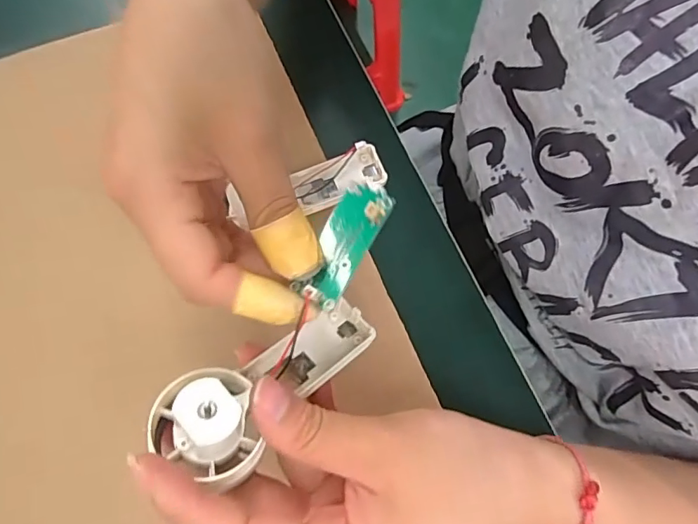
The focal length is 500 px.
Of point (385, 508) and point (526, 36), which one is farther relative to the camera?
point (526, 36)

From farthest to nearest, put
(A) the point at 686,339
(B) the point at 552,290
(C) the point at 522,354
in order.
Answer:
(C) the point at 522,354 → (B) the point at 552,290 → (A) the point at 686,339

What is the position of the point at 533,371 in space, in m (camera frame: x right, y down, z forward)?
(0.116, 0.069, 0.317)

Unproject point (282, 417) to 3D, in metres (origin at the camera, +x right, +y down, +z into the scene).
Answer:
(-0.022, 0.052, 0.168)

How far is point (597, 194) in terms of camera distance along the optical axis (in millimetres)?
212

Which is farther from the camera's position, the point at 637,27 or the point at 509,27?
the point at 509,27

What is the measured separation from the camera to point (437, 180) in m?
0.388

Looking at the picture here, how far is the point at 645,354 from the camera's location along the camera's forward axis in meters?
0.204

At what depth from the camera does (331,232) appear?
189 millimetres

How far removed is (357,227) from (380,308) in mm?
89

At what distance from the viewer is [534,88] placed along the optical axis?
0.218 metres

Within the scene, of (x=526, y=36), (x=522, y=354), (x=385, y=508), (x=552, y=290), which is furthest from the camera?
(x=522, y=354)

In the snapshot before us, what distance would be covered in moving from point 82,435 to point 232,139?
18.3 centimetres

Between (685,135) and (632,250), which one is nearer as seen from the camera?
(685,135)

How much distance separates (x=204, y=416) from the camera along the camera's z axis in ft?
0.526

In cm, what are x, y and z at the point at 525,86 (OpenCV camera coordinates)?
(7.8, -7.8, 22.3)

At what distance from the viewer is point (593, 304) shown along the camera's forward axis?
0.221 meters

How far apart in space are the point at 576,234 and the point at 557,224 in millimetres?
10

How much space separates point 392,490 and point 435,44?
1.251 m

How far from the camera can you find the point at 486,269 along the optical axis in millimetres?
318

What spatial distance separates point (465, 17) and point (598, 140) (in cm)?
120.3

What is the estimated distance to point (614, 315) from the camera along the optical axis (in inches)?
8.40

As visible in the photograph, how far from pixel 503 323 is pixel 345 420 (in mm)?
182
